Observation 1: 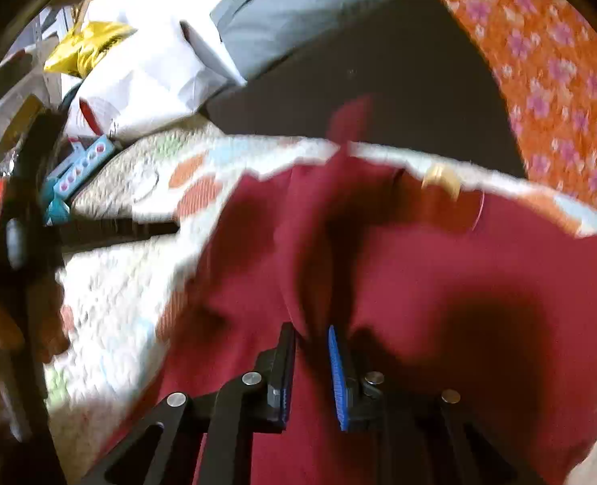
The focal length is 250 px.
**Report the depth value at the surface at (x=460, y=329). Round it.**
11 cm.

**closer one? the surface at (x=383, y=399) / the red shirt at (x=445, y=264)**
The surface at (x=383, y=399).

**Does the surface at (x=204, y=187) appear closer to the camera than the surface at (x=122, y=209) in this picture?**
Yes.

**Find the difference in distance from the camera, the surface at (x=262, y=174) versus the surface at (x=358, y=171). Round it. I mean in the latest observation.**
9 cm.

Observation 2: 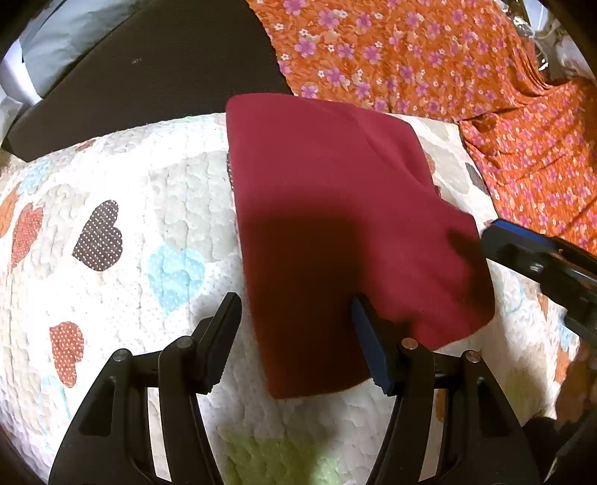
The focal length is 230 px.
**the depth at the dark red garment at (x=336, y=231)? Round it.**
14 cm.

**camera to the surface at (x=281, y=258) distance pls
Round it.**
14 cm.

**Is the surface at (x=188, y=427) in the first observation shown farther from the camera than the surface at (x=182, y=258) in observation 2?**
No.

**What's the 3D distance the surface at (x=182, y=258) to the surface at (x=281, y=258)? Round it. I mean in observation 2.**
9 cm.

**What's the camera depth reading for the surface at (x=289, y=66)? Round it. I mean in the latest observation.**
27 cm.

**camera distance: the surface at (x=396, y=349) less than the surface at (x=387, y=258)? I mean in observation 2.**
Yes.

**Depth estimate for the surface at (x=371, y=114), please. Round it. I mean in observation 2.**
21 cm.

